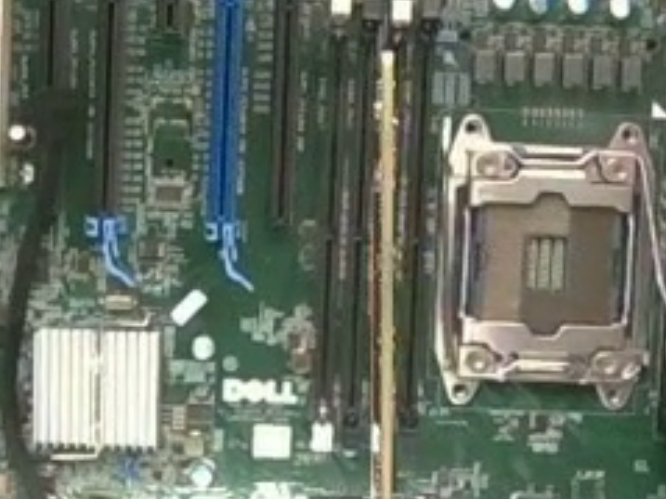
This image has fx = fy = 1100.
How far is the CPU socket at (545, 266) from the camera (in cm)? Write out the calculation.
Physical span ≈ 8.4 cm
Edges: (540, 381), (551, 144)
Span in pixels = sqrt((551 - 540)^2 + (381 - 144)^2) = 237 px
Depth = focal length * physical span / span in pixels = 1100 * 8.4 / 237 = 39.0 cm
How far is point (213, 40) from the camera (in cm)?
38.6
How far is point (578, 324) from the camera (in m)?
0.39
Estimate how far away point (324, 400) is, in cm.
39.1
